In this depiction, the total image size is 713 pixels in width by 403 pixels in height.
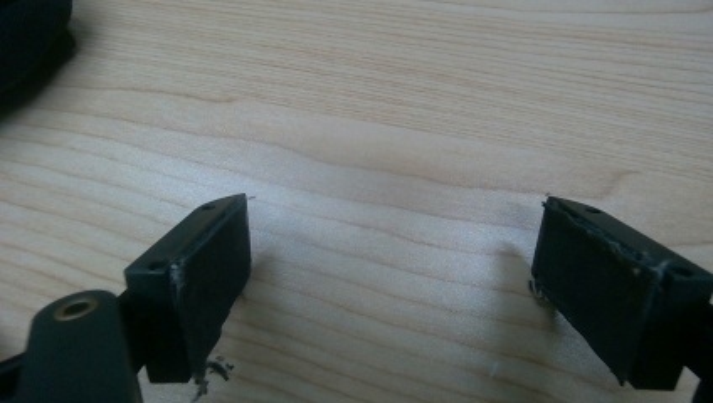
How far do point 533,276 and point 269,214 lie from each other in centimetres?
7.7

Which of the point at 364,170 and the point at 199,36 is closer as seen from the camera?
the point at 364,170

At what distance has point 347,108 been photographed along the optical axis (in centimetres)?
12.8

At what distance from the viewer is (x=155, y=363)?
63 mm

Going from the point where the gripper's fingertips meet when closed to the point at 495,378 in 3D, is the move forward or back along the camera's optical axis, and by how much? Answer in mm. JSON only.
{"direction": "back", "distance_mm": 24}

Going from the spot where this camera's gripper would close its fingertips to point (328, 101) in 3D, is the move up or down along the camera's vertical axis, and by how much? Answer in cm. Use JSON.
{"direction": "up", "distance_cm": 4.4}

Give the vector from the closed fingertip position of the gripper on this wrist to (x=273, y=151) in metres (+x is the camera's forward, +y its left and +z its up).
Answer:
(0.007, 0.036, 0.025)

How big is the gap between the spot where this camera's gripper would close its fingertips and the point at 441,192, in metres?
0.021

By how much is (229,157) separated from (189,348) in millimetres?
70

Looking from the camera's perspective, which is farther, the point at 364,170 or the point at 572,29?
the point at 572,29

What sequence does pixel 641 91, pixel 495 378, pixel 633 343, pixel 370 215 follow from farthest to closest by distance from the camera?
pixel 641 91 → pixel 370 215 → pixel 495 378 → pixel 633 343

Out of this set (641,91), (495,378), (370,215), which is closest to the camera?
(495,378)

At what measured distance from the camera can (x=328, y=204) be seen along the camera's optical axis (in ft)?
0.363

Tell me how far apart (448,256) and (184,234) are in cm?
6.9

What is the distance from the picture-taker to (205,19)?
15.1 centimetres

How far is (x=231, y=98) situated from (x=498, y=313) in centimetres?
11.1

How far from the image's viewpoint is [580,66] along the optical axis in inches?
5.43

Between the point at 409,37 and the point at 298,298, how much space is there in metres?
0.110

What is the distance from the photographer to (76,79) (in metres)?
0.135

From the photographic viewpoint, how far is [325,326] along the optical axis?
0.309 feet

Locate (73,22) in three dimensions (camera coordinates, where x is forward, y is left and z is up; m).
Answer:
(0.150, 0.117, 0.075)

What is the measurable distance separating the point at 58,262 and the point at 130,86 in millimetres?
68

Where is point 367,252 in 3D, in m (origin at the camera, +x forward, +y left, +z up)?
(0.103, -0.004, -0.014)

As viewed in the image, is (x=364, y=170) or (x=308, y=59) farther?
(x=308, y=59)

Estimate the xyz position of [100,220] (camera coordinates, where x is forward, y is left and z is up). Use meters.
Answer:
(0.108, 0.076, -0.005)

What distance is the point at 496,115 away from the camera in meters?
0.127

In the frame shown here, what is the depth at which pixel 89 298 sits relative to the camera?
5.9 centimetres
